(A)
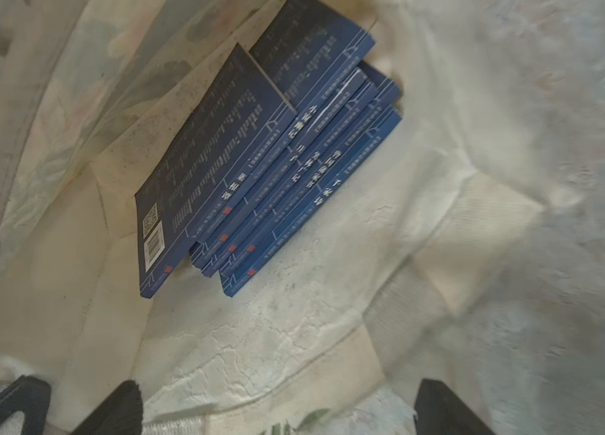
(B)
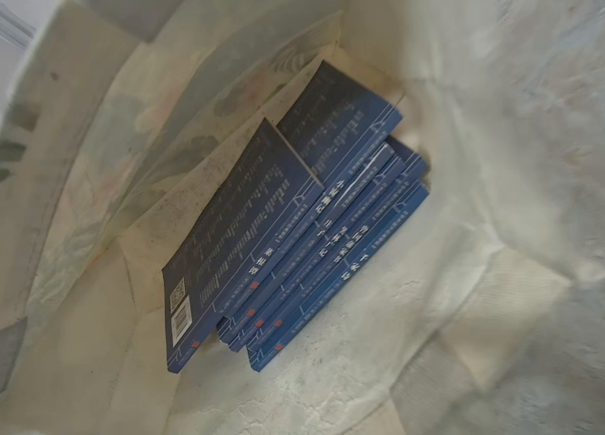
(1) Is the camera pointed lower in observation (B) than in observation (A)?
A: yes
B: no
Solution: B: no
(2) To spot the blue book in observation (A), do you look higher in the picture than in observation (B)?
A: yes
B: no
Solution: A: yes
